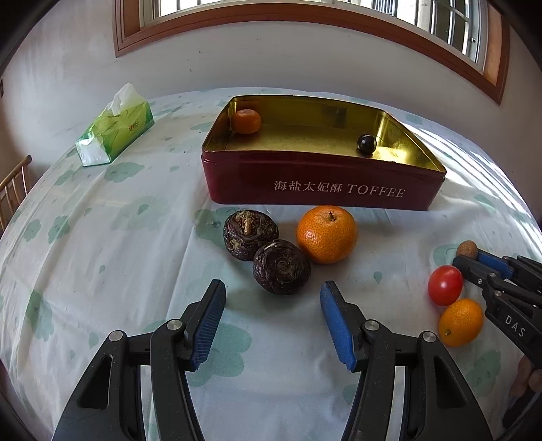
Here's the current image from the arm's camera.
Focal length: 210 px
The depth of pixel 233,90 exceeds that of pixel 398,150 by 196 millimeters.
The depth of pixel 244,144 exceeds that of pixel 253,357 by 147 millimeters.
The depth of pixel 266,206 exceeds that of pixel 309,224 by 49 millimeters.
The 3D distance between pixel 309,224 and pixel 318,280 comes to 39 millimeters.
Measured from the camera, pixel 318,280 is 136 millimeters away.
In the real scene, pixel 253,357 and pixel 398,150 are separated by 302 millimeters, point to point.
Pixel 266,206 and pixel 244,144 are 117 millimeters apart.
